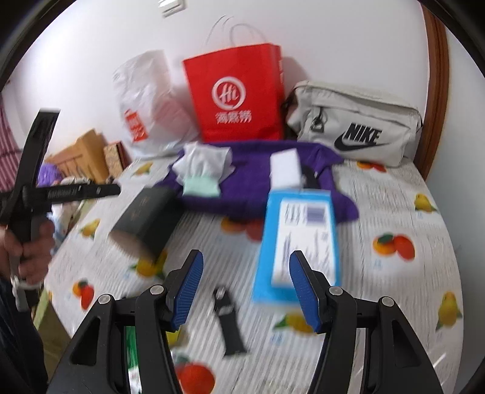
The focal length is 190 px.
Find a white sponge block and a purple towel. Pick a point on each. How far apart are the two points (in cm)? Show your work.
White sponge block: at (285, 166), depth ≈ 31.1 cm
Purple towel: at (245, 190), depth ≈ 34.9 cm
Gap in the image plane ≈ 8.0 cm
Depth gap = 34.9 − 31.1 = 3.8 cm
Straight-line distance = √(gap in the image plane² + depth gap²) = √(8.0² + 3.8²) = 8.9 cm
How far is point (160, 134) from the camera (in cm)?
45.0
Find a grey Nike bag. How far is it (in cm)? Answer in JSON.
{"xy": [366, 125], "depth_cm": 32.5}
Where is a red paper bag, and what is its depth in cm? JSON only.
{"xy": [236, 85], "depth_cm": 37.2}
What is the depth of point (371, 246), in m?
0.231
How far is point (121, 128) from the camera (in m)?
0.690
